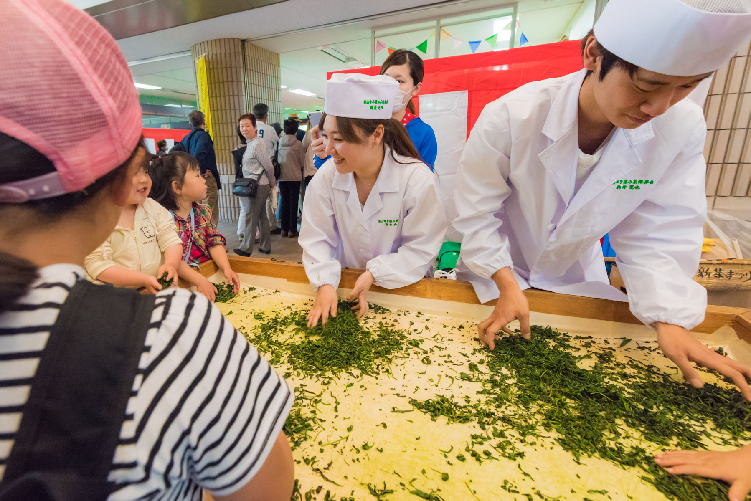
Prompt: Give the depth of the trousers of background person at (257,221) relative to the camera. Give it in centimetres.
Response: 443.3 cm

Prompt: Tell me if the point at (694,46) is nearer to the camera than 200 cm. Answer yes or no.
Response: yes

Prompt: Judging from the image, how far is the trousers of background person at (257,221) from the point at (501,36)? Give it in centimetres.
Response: 310.4 cm

